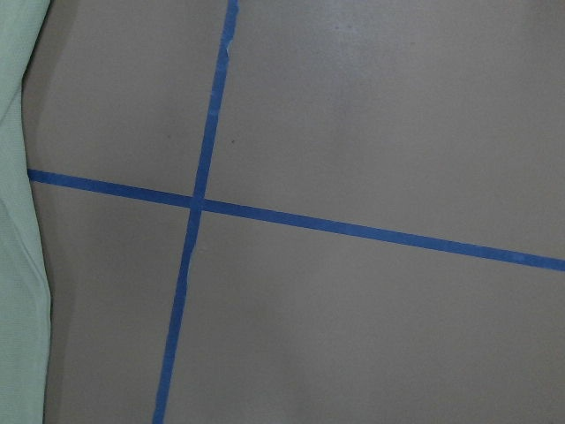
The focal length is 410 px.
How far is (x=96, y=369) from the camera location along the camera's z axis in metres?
0.350

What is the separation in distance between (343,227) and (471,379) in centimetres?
17.4

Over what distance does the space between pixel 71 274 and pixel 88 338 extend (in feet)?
0.187

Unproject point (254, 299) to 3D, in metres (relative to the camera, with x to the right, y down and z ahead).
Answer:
(-0.025, 0.077, 0.351)

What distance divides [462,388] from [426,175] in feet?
0.617

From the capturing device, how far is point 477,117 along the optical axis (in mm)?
350

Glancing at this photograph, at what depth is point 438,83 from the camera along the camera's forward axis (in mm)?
348

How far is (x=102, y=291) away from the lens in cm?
34.8

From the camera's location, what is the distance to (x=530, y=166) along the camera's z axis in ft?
1.153

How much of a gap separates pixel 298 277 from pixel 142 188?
0.503 feet

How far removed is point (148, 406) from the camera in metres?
0.351

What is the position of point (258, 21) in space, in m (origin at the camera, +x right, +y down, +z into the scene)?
(-0.021, -0.160, 0.345)

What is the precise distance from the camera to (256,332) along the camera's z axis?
1.152ft

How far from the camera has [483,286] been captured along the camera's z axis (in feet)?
1.159

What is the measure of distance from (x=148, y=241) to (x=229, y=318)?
9.5cm

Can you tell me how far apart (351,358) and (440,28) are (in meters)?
0.292

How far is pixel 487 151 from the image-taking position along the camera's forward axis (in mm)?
350

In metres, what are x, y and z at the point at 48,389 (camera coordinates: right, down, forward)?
(-0.202, 0.153, 0.349)
